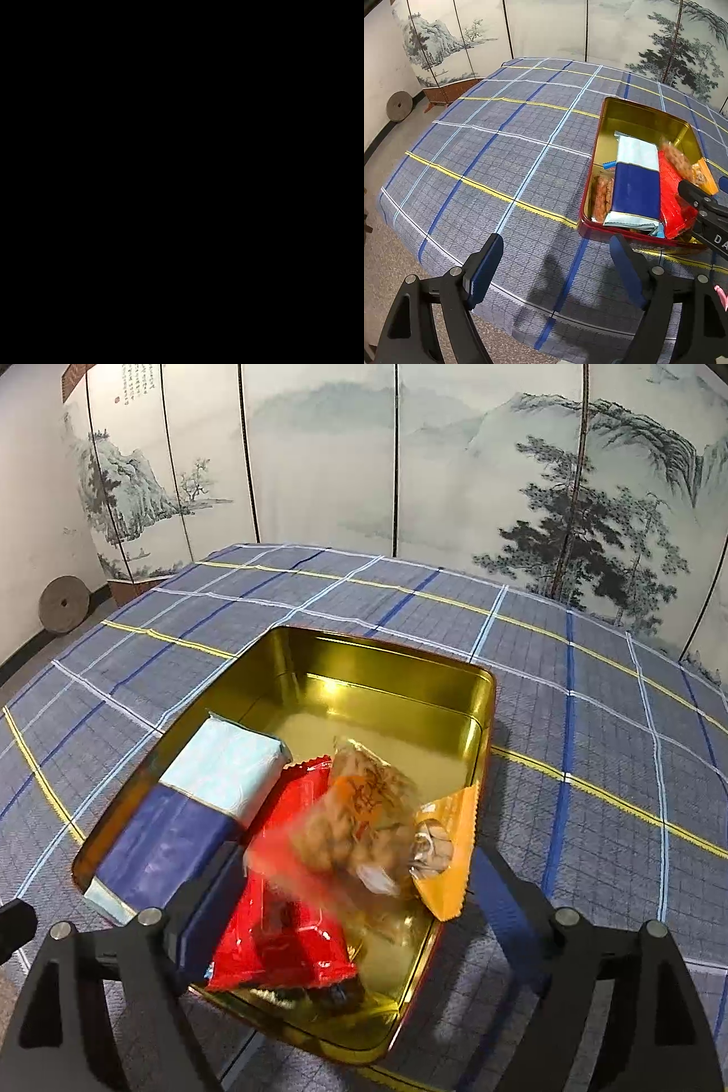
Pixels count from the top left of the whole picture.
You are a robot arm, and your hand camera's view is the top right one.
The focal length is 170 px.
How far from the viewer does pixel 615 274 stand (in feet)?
0.536

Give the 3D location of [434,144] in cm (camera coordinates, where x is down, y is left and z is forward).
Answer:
(-8.3, 24.6, 31.5)

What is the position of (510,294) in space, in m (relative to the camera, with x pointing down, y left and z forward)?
(0.125, 0.042, 0.160)

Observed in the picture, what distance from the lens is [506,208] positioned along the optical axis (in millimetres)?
221

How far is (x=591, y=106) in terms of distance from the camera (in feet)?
1.091

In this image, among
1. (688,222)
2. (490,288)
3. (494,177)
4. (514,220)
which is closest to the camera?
(688,222)

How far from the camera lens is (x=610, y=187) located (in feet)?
0.662

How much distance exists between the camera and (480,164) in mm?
268

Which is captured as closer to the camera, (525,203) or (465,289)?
(465,289)

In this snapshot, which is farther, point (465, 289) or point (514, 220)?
point (514, 220)

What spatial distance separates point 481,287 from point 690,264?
9.58 inches

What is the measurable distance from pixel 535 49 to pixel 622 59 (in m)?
0.544

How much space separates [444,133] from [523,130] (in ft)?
0.637

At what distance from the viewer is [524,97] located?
14.56 inches

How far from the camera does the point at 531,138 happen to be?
287mm

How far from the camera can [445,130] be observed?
1.102 ft

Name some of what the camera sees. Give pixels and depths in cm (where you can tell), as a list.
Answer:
- tin (641, 109): 26.0 cm
- cracker packet (602, 193): 20.0 cm
- stone wheel (398, 106)

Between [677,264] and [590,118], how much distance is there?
0.288 meters
